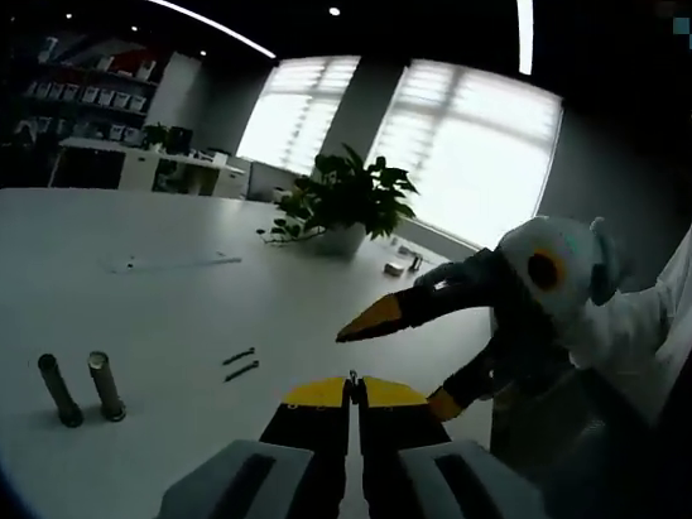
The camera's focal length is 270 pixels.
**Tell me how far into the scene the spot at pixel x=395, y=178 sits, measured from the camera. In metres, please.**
0.826 metres

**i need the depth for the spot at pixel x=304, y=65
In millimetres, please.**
3180 millimetres

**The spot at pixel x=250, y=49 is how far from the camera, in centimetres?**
352.4 centimetres

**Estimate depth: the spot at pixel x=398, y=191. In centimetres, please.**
86.0 centimetres

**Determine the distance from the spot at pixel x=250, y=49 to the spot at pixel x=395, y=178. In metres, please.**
4.867 metres

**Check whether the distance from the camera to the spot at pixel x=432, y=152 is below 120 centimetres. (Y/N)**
N

